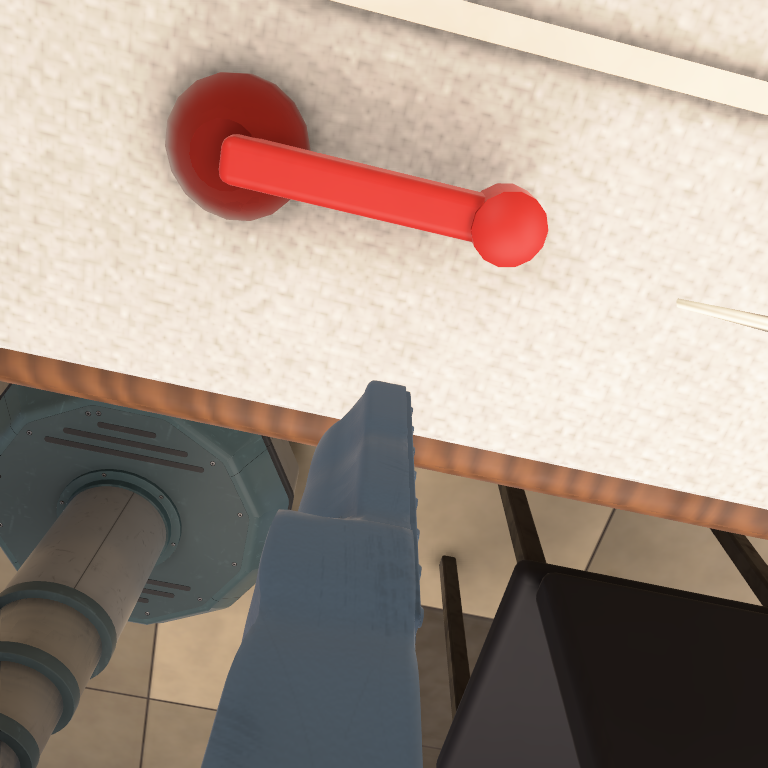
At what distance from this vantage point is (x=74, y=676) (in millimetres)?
777

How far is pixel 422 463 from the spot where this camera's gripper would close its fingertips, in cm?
18.4

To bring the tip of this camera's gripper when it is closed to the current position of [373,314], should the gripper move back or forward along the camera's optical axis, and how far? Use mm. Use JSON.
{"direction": "forward", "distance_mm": 133}

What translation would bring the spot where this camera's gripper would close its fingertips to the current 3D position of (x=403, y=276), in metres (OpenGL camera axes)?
(0.005, 0.060, -0.125)

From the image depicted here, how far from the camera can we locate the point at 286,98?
24.0cm

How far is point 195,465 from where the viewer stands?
102.3cm

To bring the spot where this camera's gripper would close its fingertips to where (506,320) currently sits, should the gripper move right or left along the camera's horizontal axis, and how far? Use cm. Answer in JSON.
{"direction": "right", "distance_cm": 4.9}

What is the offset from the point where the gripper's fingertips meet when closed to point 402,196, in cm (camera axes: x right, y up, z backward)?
(0.3, 7.8, -7.3)

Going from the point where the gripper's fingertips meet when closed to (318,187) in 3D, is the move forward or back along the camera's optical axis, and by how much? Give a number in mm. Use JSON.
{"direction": "forward", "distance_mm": 72}

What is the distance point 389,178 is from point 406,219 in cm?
1.5

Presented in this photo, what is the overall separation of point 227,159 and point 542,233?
107 millimetres

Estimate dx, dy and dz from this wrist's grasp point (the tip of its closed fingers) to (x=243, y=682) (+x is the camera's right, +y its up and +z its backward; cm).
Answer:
(-1.7, -1.4, 8.4)

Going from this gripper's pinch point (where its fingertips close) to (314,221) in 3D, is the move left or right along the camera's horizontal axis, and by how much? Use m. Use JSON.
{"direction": "left", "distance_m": 0.031}

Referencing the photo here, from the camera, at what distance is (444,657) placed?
145.9cm

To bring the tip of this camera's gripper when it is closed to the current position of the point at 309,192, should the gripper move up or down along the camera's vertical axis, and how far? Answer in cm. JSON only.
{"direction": "up", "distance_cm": 7.9}

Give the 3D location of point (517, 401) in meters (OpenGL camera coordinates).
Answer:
(0.060, -0.008, -0.299)

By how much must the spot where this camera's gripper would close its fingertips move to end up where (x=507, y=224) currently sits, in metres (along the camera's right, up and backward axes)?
(0.038, 0.068, -0.070)

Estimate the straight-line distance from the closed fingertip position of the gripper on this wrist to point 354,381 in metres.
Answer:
0.148

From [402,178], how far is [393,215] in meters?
0.012

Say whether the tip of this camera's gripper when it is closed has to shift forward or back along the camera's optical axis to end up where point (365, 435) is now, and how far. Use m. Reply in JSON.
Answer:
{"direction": "back", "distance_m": 0.030}
